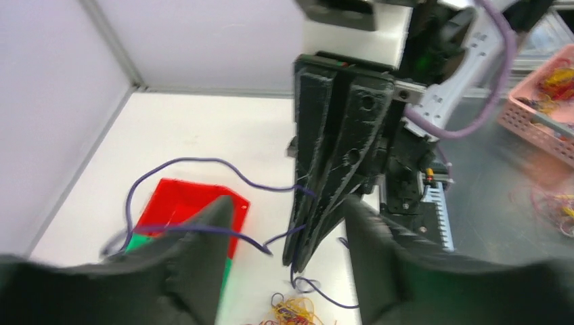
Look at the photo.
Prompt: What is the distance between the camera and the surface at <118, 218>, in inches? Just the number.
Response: 24.7

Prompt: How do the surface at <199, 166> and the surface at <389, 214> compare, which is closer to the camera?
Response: surface at <389, 214>

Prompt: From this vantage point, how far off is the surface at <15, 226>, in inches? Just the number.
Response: 23.2

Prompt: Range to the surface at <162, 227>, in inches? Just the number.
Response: 23.0

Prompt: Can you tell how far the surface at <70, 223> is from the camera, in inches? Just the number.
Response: 24.8

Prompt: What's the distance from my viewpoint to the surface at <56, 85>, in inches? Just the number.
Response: 25.9

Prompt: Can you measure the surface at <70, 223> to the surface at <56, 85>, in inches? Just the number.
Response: 12.3

